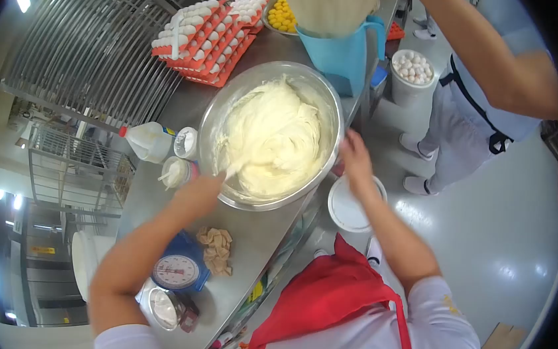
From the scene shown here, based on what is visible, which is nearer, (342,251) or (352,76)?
(352,76)

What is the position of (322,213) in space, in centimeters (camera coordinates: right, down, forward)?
(27.8, 24.4, 126.6)

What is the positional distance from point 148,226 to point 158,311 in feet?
2.048

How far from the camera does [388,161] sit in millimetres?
1522

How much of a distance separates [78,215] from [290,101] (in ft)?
15.444

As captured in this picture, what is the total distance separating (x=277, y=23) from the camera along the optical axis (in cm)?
57.7

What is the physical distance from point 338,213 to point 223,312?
71.8 centimetres

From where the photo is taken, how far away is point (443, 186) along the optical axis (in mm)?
715

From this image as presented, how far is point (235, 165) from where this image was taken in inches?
19.86

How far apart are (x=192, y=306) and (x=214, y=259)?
26.4 cm

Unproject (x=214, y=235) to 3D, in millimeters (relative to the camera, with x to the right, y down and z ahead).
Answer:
(-208, 197, 617)

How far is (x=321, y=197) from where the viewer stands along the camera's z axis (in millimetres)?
1252

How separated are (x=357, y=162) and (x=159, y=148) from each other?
2.211ft

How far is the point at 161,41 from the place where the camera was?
0.592 meters

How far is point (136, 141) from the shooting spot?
58.8 cm

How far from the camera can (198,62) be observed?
631 mm

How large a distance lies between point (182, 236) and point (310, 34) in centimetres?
77.3

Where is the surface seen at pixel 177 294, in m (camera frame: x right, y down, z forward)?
(-0.407, 0.493, 0.649)

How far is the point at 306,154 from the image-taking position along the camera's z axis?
520 mm
